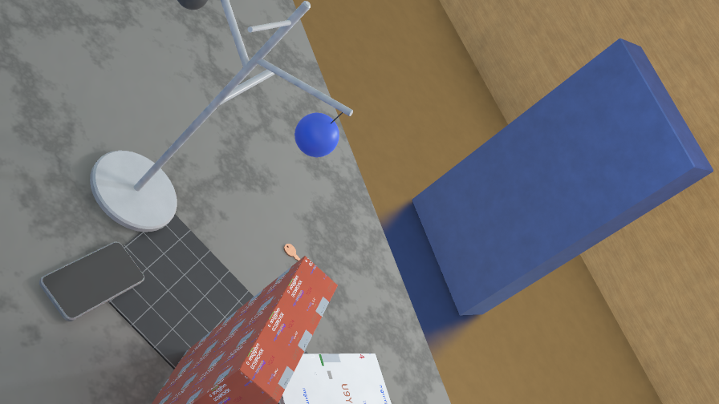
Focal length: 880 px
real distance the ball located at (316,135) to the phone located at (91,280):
0.36 m
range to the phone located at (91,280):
1.16 m
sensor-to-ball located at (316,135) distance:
1.09 m
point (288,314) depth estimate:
0.98 m
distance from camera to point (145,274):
1.24 m
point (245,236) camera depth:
1.41 m
